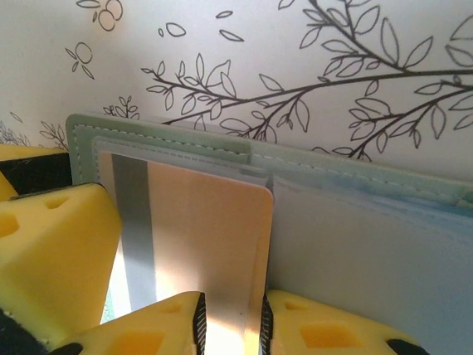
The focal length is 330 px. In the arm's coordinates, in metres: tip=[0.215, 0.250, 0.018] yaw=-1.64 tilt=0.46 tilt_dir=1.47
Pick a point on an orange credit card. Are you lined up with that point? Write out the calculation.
Orange credit card: pixel (201, 231)
Spot straight below the gripper: (232, 304)
Gap right in the image ≈ -0.010 m
Gap up in the image ≈ 0.022 m
Image right, in the arm's axes = (cos(yaw), sin(yaw)) = (cos(-1.64), sin(-1.64)) = (-0.069, -0.998)
Image up, in the arm's axes = (-sin(yaw), cos(yaw)) = (0.998, -0.069)
Move = gap right × image right + gap up × image up = -0.010 × (-0.069, -0.998) + 0.022 × (0.998, -0.069) = (0.023, 0.008) m
Target = tip + move = (0.215, 0.250) + (0.023, 0.008) = (0.238, 0.258) m
Length of the move = √(0.023² + 0.008²) = 0.024 m
Lined up (within 0.02 m)? 0.024 ≥ 0.02, so no
